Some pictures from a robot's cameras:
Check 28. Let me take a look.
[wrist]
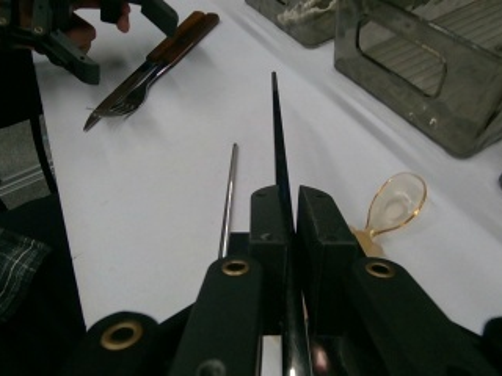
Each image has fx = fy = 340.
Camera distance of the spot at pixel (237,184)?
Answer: 24.8 cm.
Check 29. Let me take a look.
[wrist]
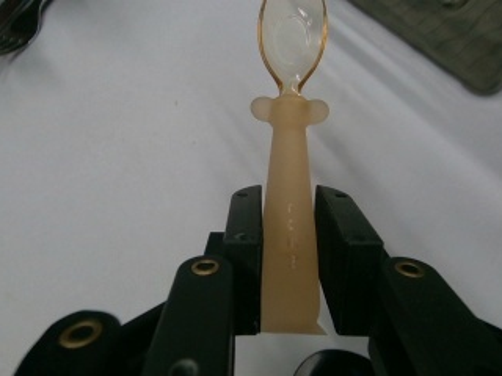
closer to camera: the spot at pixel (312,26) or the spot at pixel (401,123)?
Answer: The spot at pixel (312,26).
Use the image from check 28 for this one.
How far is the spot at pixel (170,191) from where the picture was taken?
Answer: 25.3 cm.
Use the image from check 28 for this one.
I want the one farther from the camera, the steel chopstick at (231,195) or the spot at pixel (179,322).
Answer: The steel chopstick at (231,195).
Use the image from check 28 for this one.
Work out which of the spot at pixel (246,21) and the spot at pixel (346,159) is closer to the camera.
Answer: The spot at pixel (346,159).
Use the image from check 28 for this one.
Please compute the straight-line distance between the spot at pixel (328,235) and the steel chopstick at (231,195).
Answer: 16.8 cm.
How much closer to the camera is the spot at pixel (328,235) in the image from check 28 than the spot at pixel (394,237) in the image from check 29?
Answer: 6.8 cm.
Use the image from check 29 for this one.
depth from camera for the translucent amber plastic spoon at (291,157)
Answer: 9.5 cm.
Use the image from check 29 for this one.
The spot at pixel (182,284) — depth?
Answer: 6.3 cm.
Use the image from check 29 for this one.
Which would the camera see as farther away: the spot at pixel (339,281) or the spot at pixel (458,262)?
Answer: The spot at pixel (458,262).
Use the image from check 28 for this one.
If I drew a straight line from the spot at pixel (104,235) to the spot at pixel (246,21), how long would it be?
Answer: 29.4 cm.
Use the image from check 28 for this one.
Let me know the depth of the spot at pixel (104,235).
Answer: 23.8 cm.
